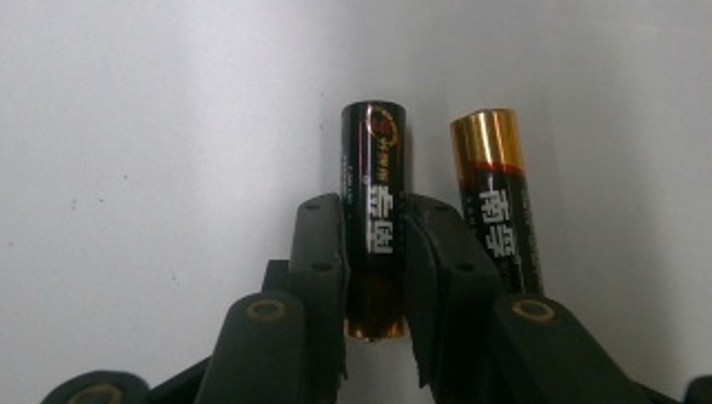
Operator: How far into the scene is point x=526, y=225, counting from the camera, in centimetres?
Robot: 10.2 centimetres, roughly.
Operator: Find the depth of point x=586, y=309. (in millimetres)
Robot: Maybe 113 millimetres.
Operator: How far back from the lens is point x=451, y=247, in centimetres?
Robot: 8.0 centimetres or so.
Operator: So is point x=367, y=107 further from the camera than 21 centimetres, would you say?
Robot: no
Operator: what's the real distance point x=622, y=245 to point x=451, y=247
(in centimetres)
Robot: ~6.0 centimetres
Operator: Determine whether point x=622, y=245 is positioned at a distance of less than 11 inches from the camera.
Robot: yes
